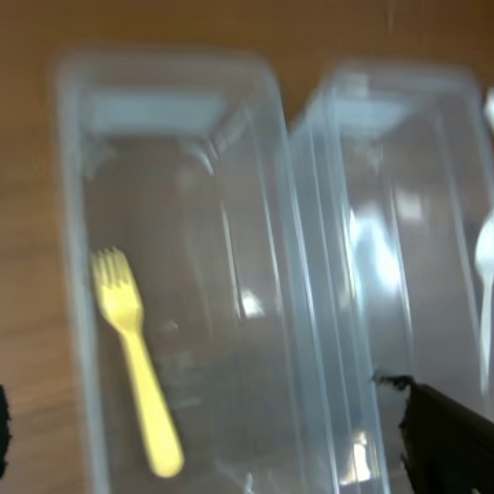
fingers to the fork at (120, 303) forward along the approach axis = 19 cm
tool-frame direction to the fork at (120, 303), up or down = down
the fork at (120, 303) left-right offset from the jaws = left 6 cm
